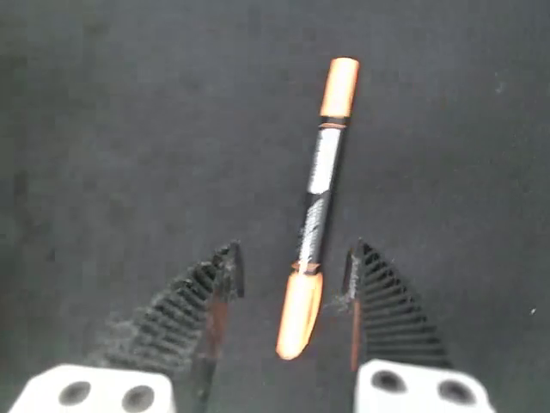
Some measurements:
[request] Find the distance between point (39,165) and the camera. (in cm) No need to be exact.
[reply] ~18 centimeters
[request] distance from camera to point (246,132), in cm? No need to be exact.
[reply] ~18 centimeters
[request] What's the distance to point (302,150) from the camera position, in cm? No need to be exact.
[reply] ~18 centimeters
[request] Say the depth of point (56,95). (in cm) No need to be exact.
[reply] ~17 centimeters
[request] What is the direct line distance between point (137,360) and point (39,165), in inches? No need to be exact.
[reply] ~5 inches
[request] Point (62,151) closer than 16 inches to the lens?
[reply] yes
